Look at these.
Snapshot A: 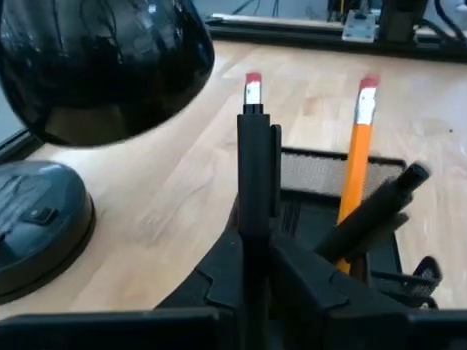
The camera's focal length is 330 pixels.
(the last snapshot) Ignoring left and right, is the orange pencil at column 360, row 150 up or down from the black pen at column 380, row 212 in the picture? up
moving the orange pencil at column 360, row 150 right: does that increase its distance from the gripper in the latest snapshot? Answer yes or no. yes
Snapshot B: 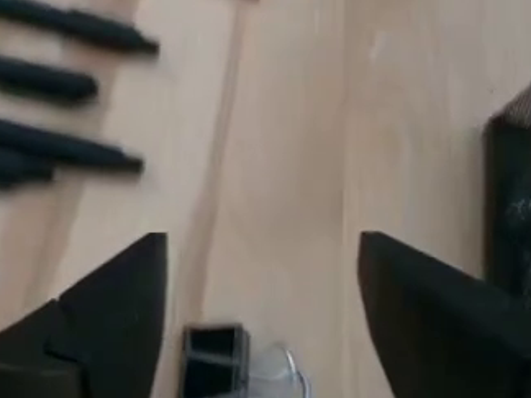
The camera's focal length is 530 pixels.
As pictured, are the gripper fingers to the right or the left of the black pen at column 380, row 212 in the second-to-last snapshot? left
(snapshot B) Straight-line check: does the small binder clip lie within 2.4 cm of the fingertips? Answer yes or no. no
